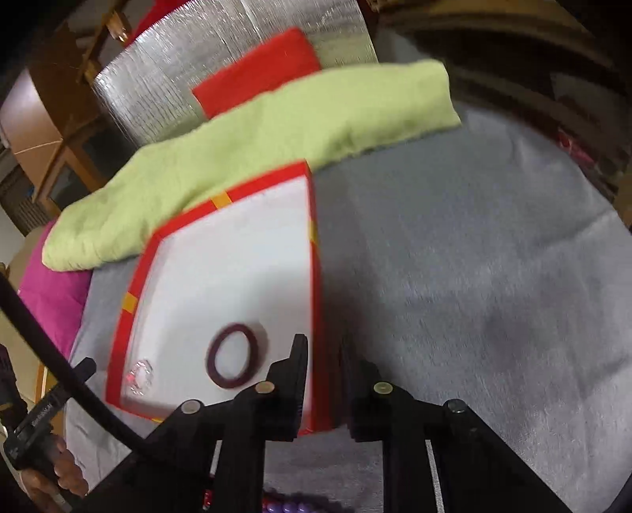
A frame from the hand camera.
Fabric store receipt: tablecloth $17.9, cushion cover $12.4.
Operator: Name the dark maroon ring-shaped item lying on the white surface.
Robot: A hair tie or bracelet
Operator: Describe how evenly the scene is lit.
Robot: The lighting is uneven, with the table fairly well lit and the upper corners in shadow.
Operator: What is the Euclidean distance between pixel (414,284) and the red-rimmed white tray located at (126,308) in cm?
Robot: 33.9 cm
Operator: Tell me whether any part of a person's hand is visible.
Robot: Yes, some fingers can be seen at the lower left edge.
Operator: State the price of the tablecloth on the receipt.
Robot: $17.9
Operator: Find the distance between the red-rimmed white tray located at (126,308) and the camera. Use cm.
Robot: 24.7 cm
